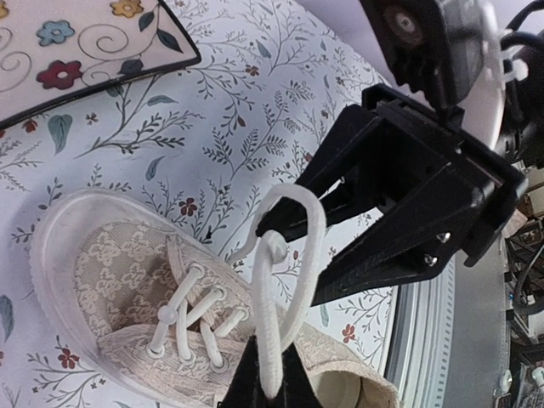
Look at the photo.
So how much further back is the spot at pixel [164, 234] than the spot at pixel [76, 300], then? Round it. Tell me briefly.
4 cm.
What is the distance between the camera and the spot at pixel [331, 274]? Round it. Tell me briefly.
Depth: 10 cm.
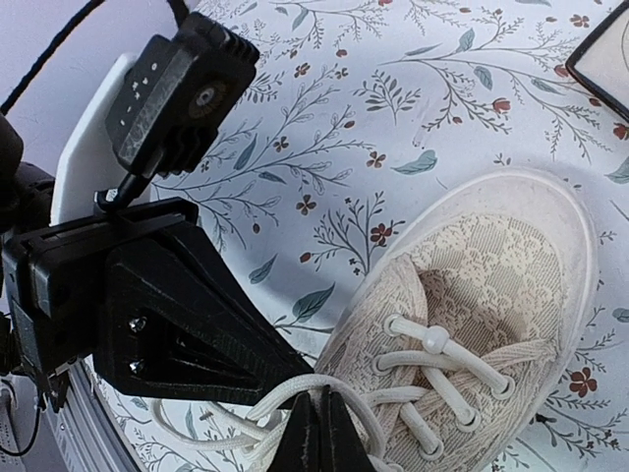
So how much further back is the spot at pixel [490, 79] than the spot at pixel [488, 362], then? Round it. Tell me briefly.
8 cm.
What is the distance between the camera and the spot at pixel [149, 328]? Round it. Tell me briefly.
Depth: 11 cm.
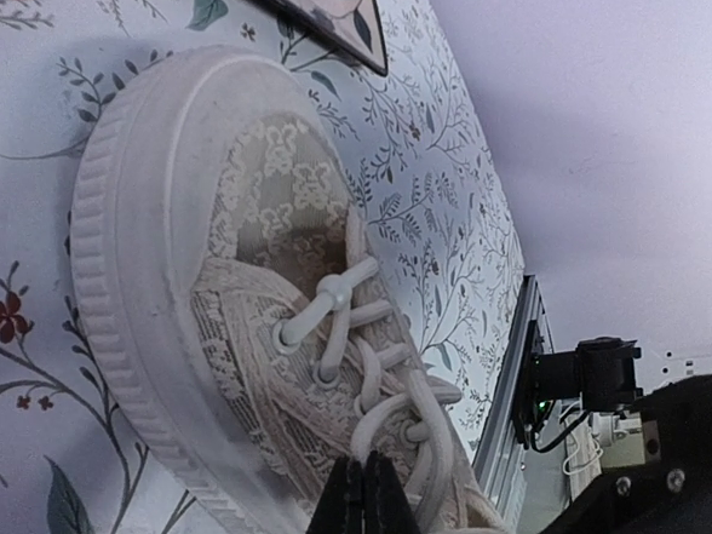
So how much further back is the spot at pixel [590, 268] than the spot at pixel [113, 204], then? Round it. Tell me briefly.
53 cm.
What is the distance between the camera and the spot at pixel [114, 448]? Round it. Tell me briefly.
Depth: 10 cm.
